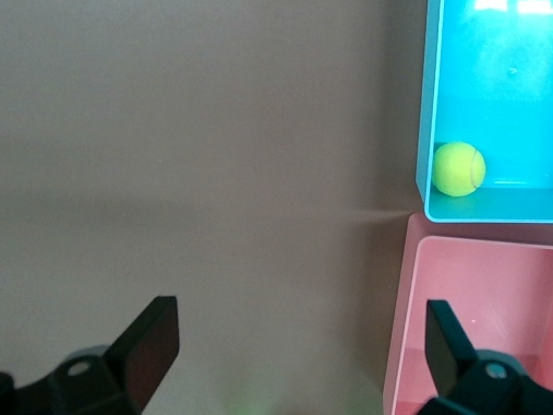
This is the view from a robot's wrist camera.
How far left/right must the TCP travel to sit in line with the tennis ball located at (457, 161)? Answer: Right 163 mm
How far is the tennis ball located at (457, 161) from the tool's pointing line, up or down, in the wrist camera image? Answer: Up 12 mm
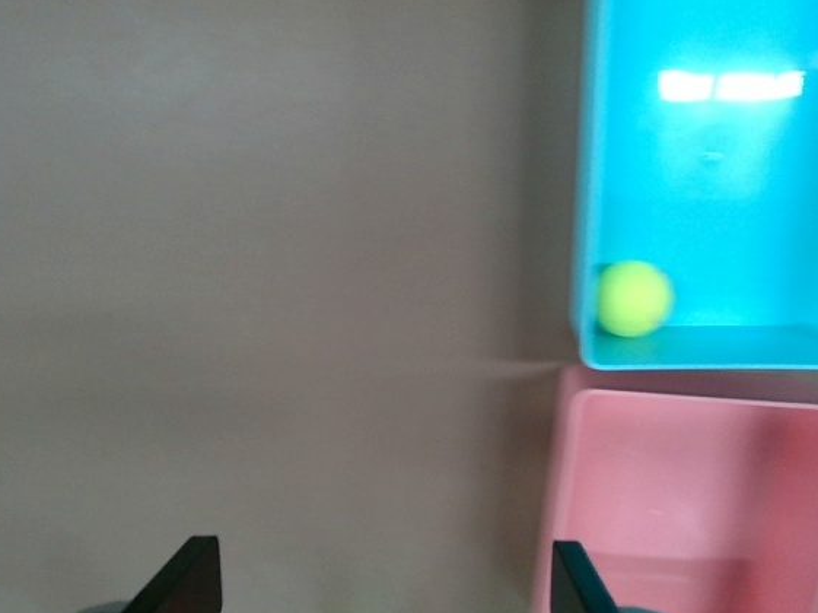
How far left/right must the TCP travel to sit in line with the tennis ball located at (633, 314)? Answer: Right 182 mm
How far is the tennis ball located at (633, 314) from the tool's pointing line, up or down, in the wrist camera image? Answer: Up 51 mm
